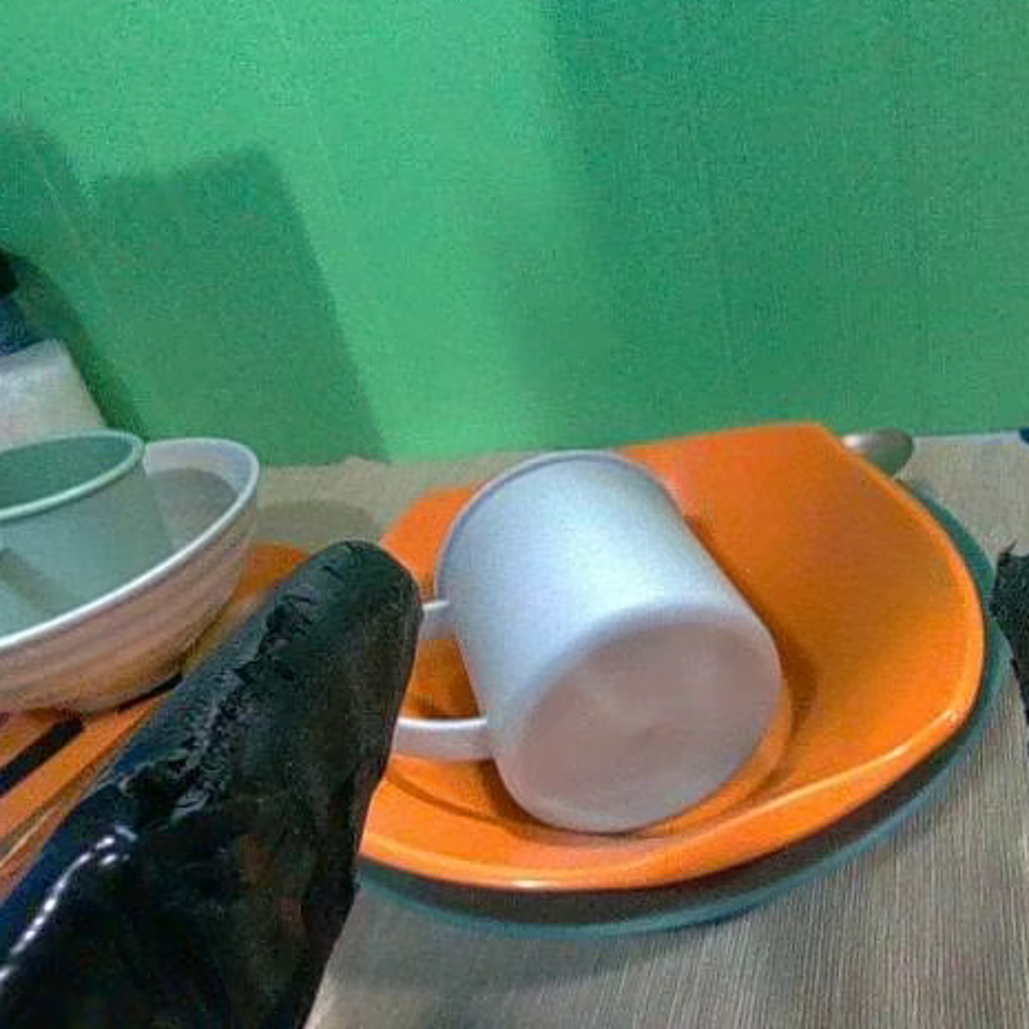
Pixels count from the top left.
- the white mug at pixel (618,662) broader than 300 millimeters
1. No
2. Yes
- 1
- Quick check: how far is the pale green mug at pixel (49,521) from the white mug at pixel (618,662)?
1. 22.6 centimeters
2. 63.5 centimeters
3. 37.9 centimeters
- 1
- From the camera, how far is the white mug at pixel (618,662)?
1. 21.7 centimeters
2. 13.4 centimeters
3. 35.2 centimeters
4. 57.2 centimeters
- 1
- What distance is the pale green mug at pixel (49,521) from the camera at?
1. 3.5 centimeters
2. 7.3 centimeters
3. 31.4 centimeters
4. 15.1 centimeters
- 3
